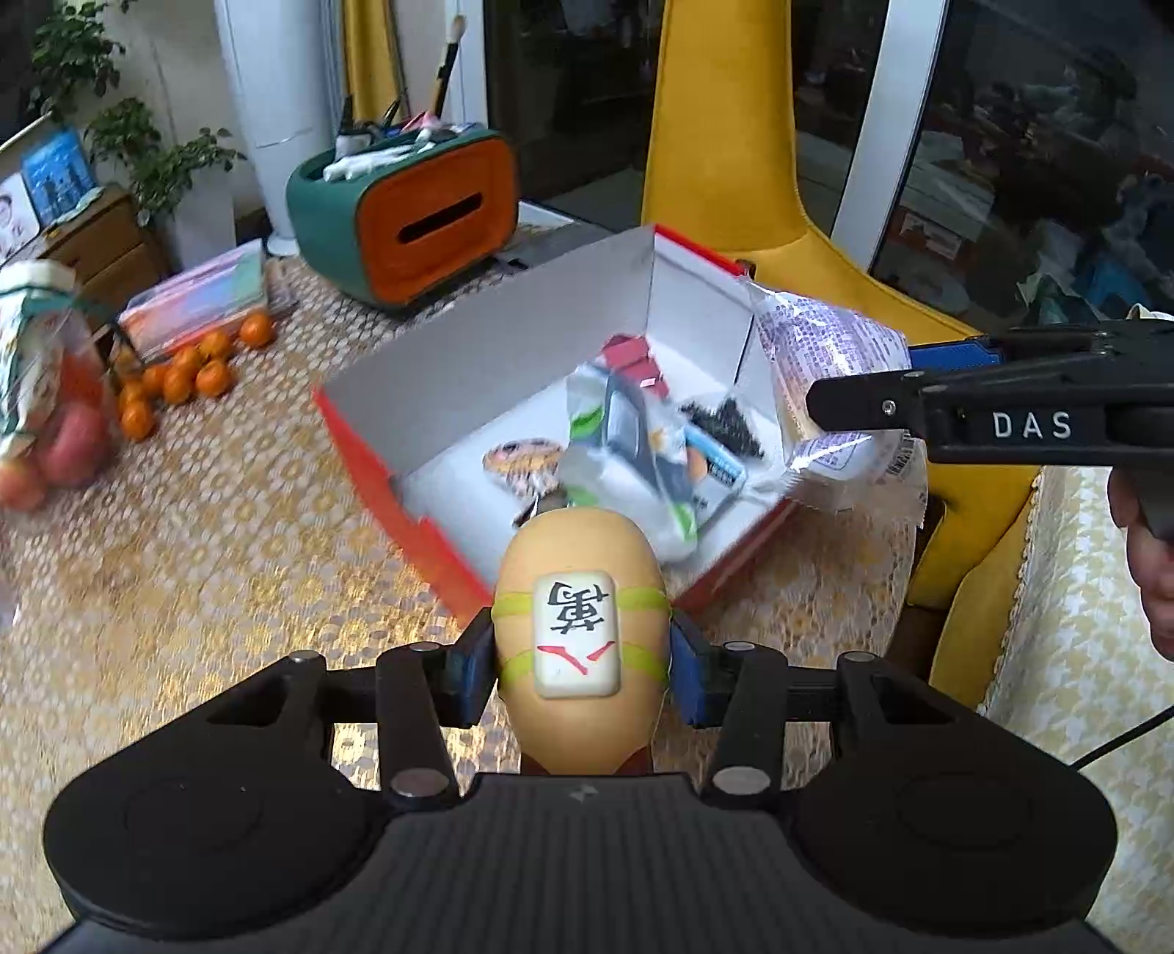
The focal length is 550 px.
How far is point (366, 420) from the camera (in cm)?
31.6
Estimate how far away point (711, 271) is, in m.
0.372
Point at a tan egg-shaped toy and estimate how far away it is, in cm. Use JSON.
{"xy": [580, 604], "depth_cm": 12.1}
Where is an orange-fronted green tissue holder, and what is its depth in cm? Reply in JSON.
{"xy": [405, 227], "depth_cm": 42.5}
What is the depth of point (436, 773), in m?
0.062
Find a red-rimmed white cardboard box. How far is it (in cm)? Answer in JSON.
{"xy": [413, 415], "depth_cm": 34.3}
